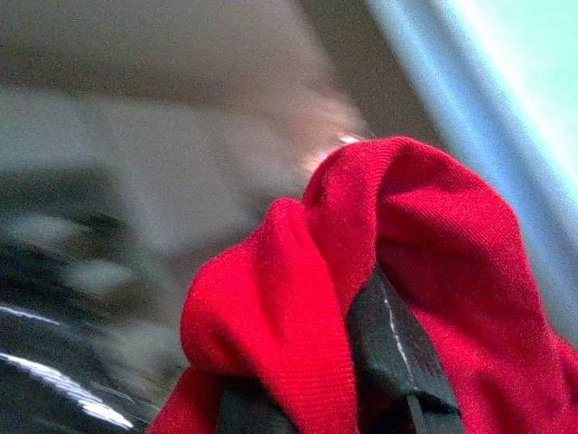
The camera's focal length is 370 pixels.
viewer distance to the point at column 297, row 221: 0.071 m
spatial distance the red cloth at column 433, row 245 to the point at column 338, row 309: 0.031 m
the point at column 425, row 184 distance from the point at column 253, row 274: 0.042 m
which farther the point at column 425, row 184 or the point at column 338, row 309: the point at column 425, row 184
the red cloth at column 433, row 245 range from camera: 0.078 m
camera depth of the point at column 321, row 240: 0.068 m
